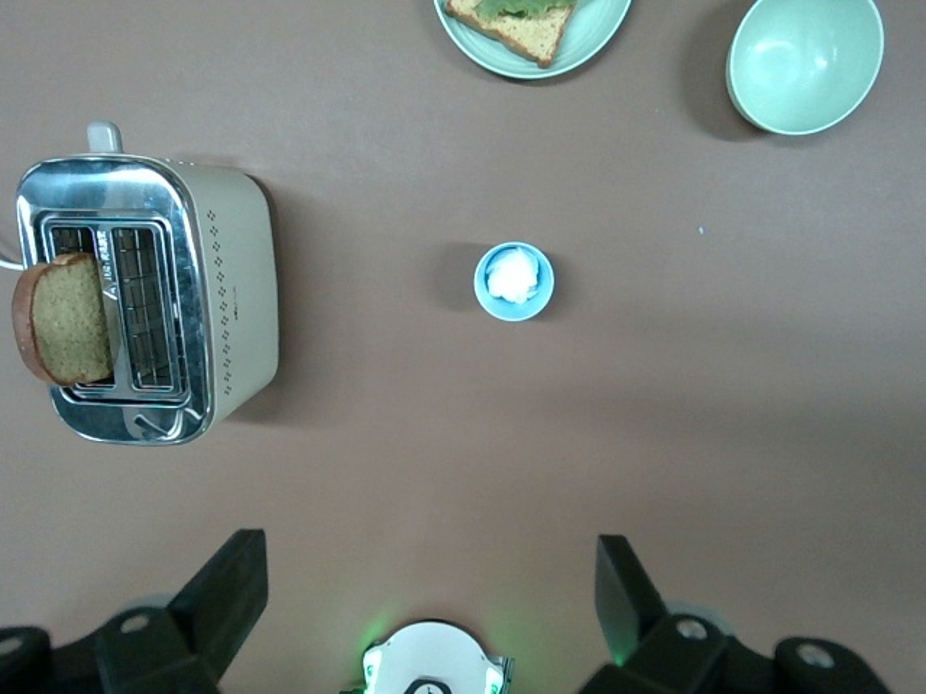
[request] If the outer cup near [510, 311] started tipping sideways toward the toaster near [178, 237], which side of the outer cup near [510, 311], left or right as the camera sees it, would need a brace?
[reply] left
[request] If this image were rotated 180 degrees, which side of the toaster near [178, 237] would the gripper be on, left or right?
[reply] left
